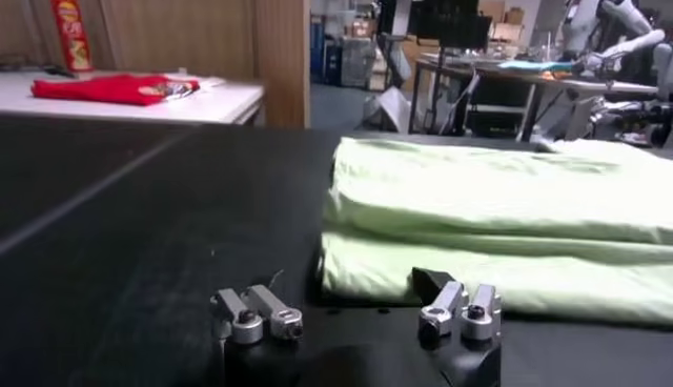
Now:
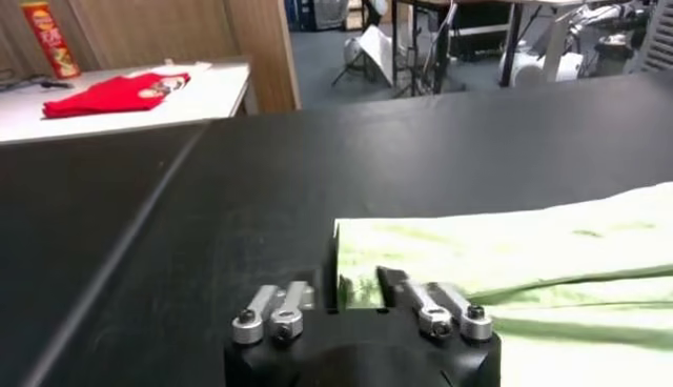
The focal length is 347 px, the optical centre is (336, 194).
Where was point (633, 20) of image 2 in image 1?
[659, 114]
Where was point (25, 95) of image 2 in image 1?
[27, 76]
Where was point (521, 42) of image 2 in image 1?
[536, 126]
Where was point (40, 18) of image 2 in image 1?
[65, 9]
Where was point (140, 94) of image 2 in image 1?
[140, 89]
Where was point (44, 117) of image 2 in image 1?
[31, 95]
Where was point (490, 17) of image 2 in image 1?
[508, 99]
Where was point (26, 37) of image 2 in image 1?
[55, 33]
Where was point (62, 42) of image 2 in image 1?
[81, 36]
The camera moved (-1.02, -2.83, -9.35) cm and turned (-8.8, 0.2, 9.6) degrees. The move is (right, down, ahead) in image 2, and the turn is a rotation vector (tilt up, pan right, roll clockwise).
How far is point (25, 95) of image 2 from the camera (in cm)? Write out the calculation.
Match in image 1: (27, 76)
Lens distortion: small
Corrected for the turn = (27, 76) rotated by (8.8, -0.2, -9.6) degrees = (-13, 71)
Disparity in x = -13 - 25 = -38 px
Pixels from centre = -13 - 336 = -349 px
Depth = (focal length · move right - pixels from centre · move ahead) / disparity = (347 · (-1.02) - (-349) · (-9.35)) / (-38) = (-353.94 - 3263.15) / (-38) = -3617.09 / (-38) = 95.2 cm
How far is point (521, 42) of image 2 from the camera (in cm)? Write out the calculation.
Match in image 1: (536, 126)
Lens distortion: small
Corrected for the turn = (536, 126) rotated by (8.8, -0.2, -9.6) degrees = (525, 34)
Disparity in y = 34 - 42 = -8 px, too small to triangulate
Estimated depth ≈ 321.1 cm
